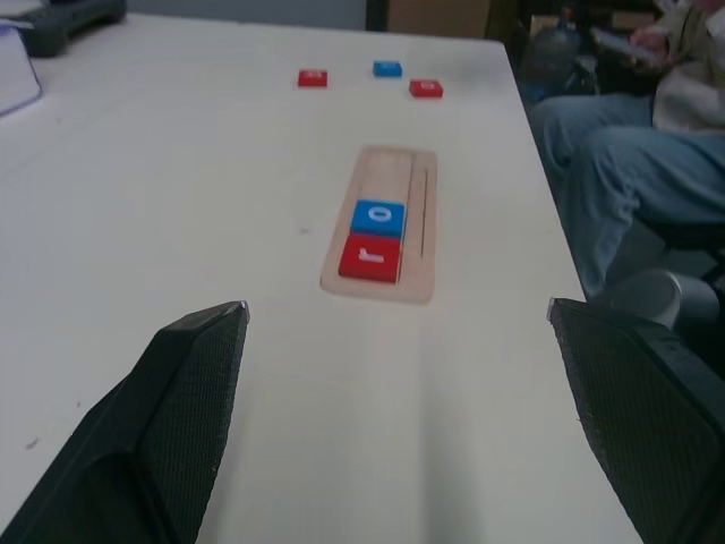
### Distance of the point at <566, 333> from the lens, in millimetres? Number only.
95

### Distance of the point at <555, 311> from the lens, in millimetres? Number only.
100

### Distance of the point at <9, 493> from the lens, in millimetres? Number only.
140

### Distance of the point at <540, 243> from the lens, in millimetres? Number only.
277

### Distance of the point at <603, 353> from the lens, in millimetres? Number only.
81

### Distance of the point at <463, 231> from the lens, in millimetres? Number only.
278

